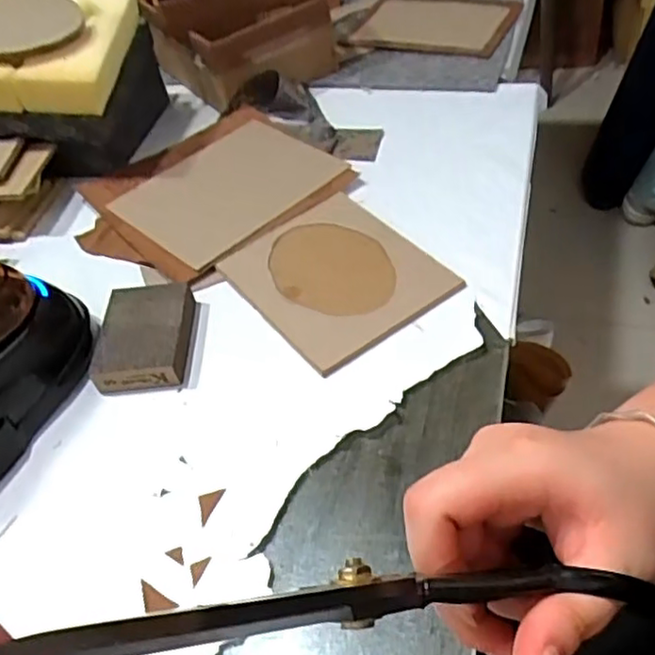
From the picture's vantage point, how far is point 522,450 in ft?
0.815

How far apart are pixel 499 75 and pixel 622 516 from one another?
2.235 ft

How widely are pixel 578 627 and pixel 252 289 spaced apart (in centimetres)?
43.4

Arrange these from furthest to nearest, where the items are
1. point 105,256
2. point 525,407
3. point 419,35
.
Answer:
point 419,35 → point 525,407 → point 105,256

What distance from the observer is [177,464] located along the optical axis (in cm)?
48.5

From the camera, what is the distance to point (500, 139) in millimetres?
698

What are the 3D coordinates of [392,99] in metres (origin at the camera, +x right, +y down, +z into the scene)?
(0.082, -0.282, 0.832)

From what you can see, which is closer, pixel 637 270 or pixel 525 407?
pixel 525 407

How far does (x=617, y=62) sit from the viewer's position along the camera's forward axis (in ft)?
7.223

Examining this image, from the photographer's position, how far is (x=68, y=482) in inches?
19.04

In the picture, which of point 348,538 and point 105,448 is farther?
point 105,448

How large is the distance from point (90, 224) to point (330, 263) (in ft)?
0.881

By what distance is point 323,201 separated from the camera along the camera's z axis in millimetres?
673

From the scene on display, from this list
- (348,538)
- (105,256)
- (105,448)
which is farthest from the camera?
(105,256)

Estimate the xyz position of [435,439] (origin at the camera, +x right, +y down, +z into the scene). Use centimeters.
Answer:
(7.7, 7.9, 46.2)

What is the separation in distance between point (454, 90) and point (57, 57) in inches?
17.29

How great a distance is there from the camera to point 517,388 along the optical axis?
2.724ft

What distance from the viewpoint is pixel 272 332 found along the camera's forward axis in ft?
1.840

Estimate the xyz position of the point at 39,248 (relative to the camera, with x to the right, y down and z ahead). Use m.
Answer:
(-0.291, -0.079, 0.694)

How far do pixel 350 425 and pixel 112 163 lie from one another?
46.7cm

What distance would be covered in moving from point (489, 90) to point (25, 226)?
1.769ft

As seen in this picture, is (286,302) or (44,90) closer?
(286,302)

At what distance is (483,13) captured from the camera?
0.934 meters
